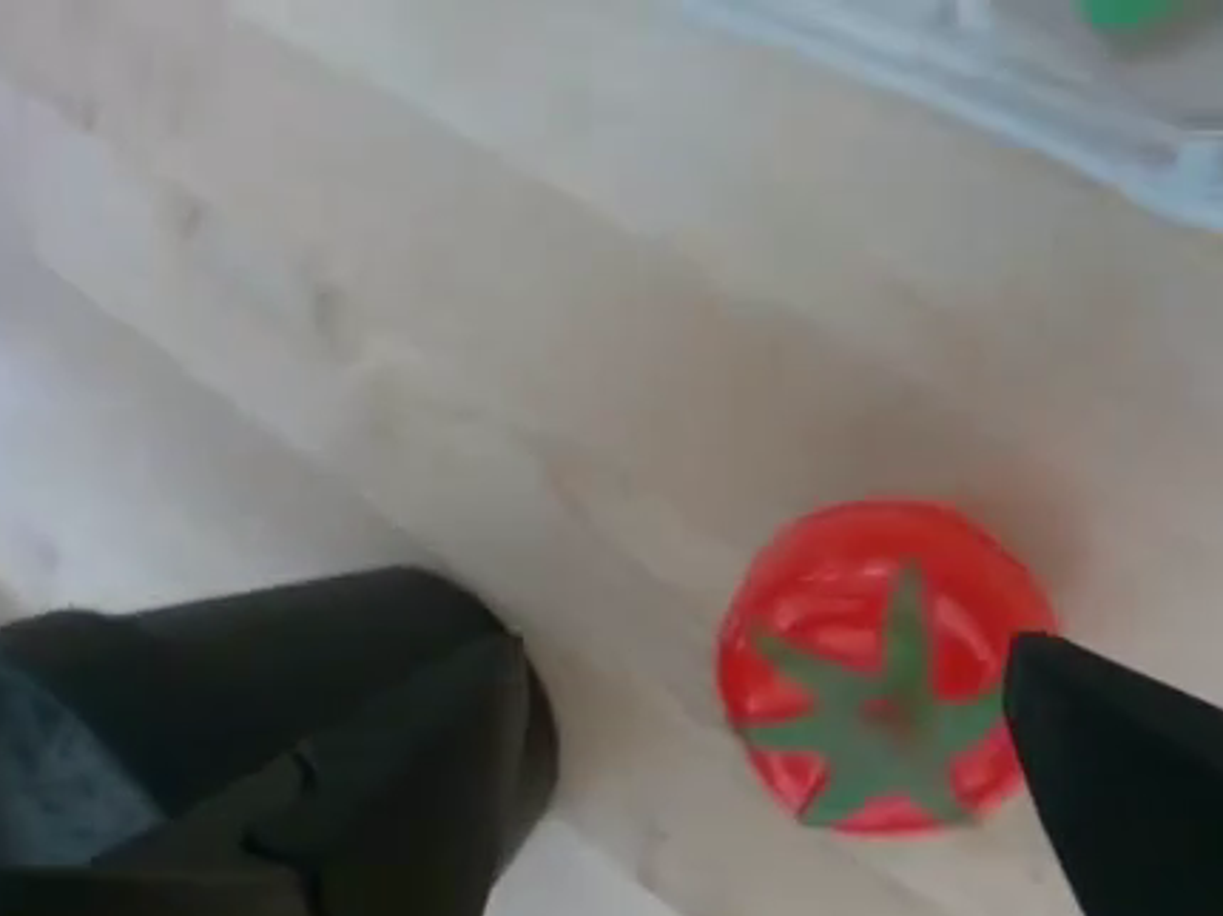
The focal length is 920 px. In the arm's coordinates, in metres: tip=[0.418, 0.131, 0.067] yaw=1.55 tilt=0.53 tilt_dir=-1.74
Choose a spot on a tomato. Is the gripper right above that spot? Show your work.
Tomato: pixel (883, 669)
Where the gripper would land: (863, 605)
Offset right in the picture ≈ 0.004 m
Offset up in the picture ≈ -0.009 m
Picture right, in the arm's axes = (cos(yaw), sin(yaw)) = (cos(1.55), sin(1.55)) = (0.021, 1.000)
Picture up, in the arm's axes = (-sin(yaw), cos(yaw)) = (-1.000, 0.021)
Move = offset right · picture right + offset up · picture up = 0.004 · (0.021, 1.000) + (-0.009) · (-1.000, 0.021) = (0.009, 0.004) m
New position = tip + move = (0.418, 0.131) + (0.009, 0.004) = (0.427, 0.135) m
Length of the move = √(0.009² + 0.004²) = 0.010 m
Lined up (within 0.02 m)? 0.010 < 0.02, so yes
